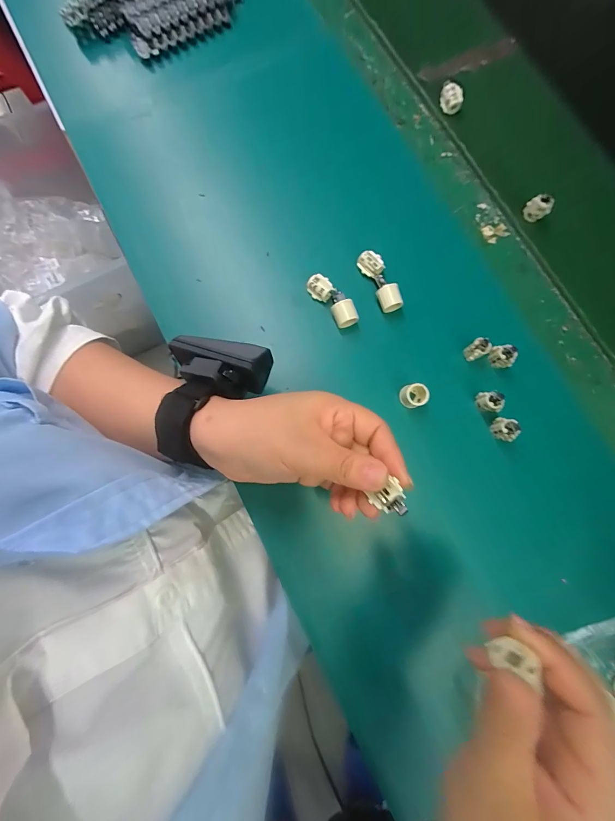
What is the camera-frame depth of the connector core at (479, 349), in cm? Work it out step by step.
Opposite edges: (463, 356), (491, 342)
Real size across the line of sight ≈ 2.7 cm
Size in pixels = √((491 − 463)² + (356 − 342)²) = 31 px
Focal length ≈ 340 px
Depth = focal length × real size / size in pixels = 340 × 2.7 / 31 = 29.6 cm
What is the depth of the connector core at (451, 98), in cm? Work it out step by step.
Opposite edges: (451, 80), (451, 116)
Real size across the line of sight ≈ 3.7 cm
Size in pixels = 116 − 80 = 36 px
Depth = focal length × real size / size in pixels = 340 × 3.7 / 36 = 34.9 cm
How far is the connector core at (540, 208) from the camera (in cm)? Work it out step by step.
Opposite edges: (523, 218), (553, 197)
Real size across the line of sight ≈ 3.6 cm
Size in pixels = √((553 − 523)² + (218 − 197)²) = 37 px
Depth = focal length × real size / size in pixels = 340 × 3.6 / 37 = 33.1 cm
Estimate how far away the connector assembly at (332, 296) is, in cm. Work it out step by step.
Opposite edges: (311, 276), (354, 325)
Real size across the line of sight ≈ 5.9 cm
Size in pixels = √((354 − 311)² + (325 − 276)²) = 65 px
Depth = focal length × real size / size in pixels = 340 × 5.9 / 65 = 30.9 cm
